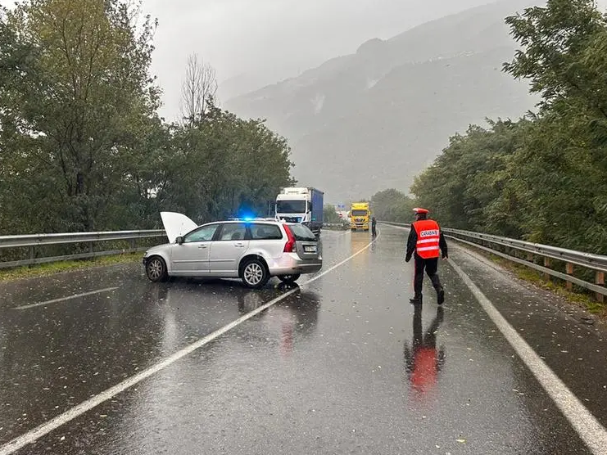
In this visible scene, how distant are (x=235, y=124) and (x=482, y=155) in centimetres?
2180

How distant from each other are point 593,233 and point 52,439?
10818mm

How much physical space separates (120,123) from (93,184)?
2.93 metres

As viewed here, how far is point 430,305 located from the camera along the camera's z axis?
9.25 meters

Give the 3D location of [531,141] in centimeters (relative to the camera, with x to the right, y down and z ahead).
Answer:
(646, -244, 1355)

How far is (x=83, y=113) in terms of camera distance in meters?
18.9

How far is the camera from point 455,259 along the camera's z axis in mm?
20165

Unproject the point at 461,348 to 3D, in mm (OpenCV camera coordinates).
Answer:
(2061, 1579, 6231)

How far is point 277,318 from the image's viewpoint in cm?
785

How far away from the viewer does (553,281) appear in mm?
12763

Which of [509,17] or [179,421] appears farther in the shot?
[509,17]

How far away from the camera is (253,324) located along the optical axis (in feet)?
24.2

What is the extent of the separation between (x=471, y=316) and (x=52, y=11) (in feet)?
65.9

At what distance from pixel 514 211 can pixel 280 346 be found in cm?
2198

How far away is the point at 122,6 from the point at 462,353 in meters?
23.0

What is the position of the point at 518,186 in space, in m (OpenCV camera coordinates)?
(8.30, -1.57, 18.43)

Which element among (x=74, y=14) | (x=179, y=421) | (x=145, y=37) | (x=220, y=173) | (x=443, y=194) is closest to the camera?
(x=179, y=421)

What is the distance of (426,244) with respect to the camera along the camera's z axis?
939 cm

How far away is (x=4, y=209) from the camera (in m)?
16.2

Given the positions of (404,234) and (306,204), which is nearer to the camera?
(306,204)

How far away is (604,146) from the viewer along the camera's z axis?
371 inches

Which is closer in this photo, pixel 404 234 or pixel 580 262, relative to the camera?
pixel 580 262

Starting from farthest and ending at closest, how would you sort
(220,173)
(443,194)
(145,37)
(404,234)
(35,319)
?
1. (404,234)
2. (443,194)
3. (220,173)
4. (145,37)
5. (35,319)
